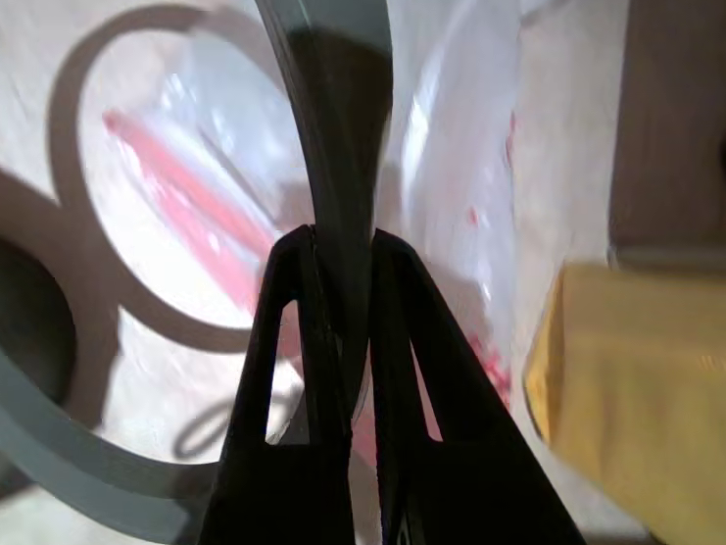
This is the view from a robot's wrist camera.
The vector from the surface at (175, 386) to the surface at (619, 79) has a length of 42.0 cm.
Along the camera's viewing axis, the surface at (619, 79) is 50.5 cm out.
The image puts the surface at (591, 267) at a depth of 47.7 cm.
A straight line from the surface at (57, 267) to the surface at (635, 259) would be 45.2 cm long.
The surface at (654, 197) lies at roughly 51.1 cm from the camera.
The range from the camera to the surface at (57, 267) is 48.3 cm.
